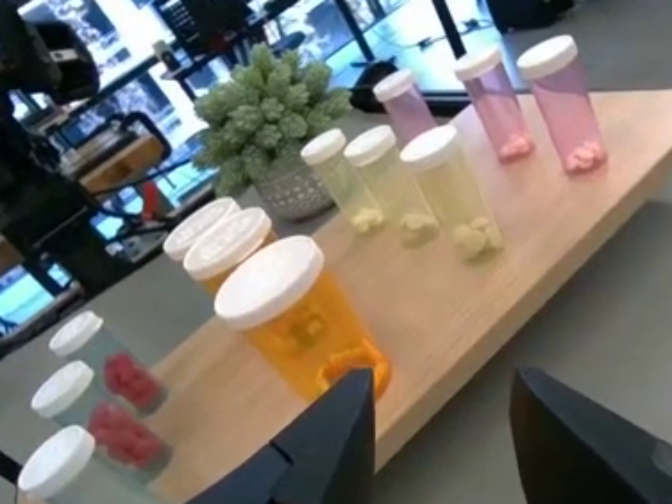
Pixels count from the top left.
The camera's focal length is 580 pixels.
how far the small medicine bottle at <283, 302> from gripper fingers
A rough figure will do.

About 11 cm straight-line.

